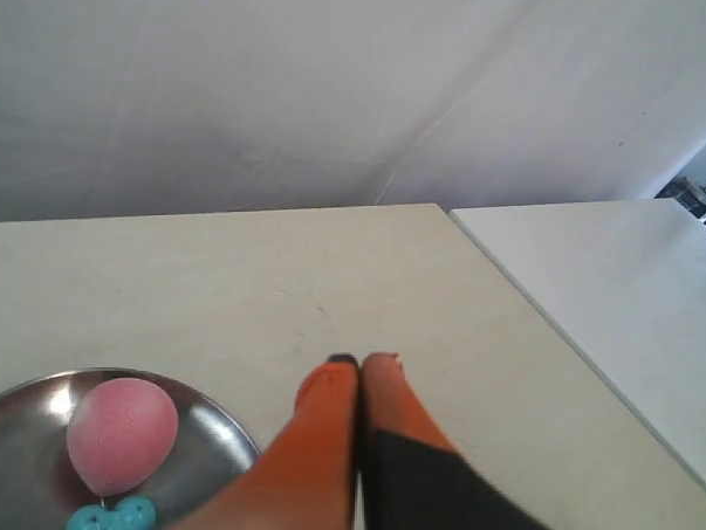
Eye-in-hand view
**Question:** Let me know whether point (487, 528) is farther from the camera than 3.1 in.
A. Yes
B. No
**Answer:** B.

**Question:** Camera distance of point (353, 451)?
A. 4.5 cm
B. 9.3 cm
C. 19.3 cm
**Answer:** B.

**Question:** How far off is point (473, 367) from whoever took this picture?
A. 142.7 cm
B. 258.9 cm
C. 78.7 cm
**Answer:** C.

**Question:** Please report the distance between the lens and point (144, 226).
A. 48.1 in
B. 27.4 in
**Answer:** B.

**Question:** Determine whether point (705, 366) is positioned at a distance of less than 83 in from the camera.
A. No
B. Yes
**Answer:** B.

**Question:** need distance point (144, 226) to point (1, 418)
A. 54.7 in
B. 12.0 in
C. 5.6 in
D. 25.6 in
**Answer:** B.

